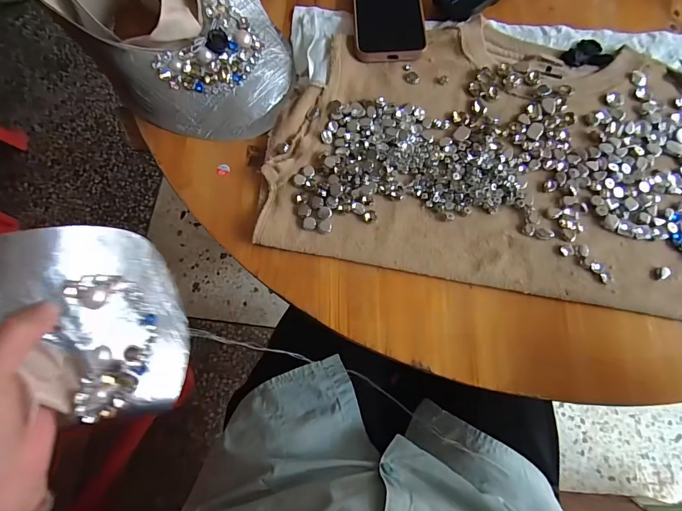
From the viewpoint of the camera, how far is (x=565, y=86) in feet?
1.189

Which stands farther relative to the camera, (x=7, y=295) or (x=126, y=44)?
(x=126, y=44)

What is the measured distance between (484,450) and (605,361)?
144mm

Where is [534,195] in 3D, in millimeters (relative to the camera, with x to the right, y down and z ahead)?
(175, -55, 347)

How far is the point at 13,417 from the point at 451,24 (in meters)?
0.490

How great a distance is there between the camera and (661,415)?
983 millimetres

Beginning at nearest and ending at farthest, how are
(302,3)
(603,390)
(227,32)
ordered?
1. (603,390)
2. (227,32)
3. (302,3)

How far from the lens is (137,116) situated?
1.239 ft

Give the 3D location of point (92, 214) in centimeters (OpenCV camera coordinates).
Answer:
(-73.3, -12.2, 110.1)

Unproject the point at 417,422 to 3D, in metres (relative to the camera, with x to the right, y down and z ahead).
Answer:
(0.082, 0.180, 0.424)

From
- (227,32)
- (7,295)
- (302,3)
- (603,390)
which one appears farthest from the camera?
(302,3)

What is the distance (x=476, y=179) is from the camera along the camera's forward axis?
0.346 m

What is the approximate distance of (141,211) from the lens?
1.113 metres

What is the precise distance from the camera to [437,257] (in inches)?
13.09

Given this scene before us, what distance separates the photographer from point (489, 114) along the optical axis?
363 mm

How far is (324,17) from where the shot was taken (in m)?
0.403

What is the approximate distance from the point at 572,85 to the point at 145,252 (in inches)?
16.69

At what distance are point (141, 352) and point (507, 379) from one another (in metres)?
0.286

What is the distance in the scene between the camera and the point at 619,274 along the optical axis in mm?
329

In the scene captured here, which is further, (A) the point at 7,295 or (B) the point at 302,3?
(B) the point at 302,3

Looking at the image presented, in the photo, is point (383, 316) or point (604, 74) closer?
point (383, 316)

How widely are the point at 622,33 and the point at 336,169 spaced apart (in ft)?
1.134

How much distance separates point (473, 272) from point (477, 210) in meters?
0.057
